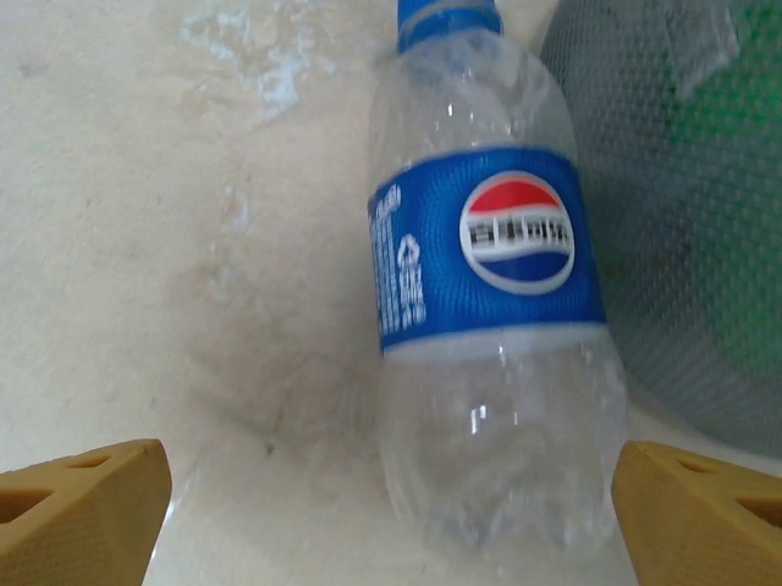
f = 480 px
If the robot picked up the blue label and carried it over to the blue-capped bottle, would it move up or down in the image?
Down
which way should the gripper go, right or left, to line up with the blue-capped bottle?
Right
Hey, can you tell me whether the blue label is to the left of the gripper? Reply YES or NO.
NO
